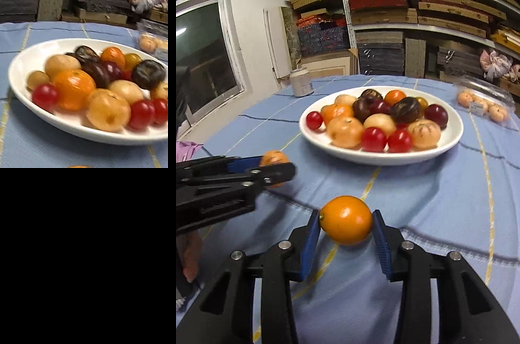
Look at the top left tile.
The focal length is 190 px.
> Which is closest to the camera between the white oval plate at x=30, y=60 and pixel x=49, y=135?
Pixel x=49, y=135 is closest.
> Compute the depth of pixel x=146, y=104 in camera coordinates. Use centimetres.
It's 18.5 centimetres away.
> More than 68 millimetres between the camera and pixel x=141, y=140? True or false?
true
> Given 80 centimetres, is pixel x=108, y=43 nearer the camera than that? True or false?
true
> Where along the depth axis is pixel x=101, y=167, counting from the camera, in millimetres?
Close to 156 millimetres.
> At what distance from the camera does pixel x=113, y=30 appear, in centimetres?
Maybe 58.4 centimetres.
